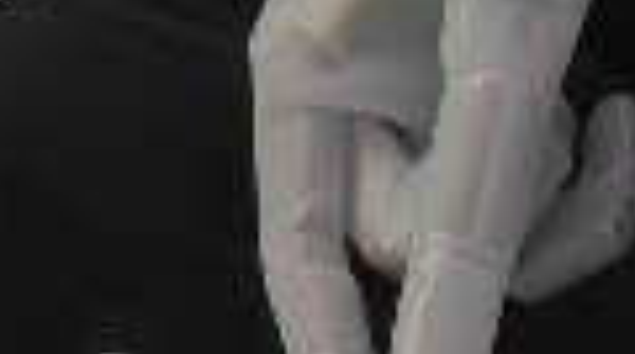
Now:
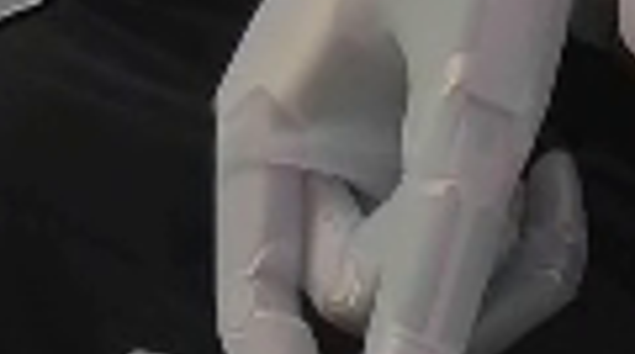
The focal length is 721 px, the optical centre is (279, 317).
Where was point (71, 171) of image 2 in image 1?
[114, 121]
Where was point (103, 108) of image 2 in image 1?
[144, 56]
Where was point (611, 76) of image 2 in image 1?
out of view
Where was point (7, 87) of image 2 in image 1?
[48, 40]
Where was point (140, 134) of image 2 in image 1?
[183, 81]
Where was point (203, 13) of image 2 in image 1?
out of view
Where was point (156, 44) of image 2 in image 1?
out of view
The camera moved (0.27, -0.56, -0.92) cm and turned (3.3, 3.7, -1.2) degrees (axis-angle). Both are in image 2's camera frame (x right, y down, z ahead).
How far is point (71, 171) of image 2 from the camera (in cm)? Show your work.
In image 1: (114, 121)
Lens distortion: too large to triangulate
Depth by eye ≈ 104.6 cm
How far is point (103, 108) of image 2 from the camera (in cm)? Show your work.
In image 1: (144, 56)
Lens distortion: too large to triangulate
Depth by eye ≈ 117.4 cm
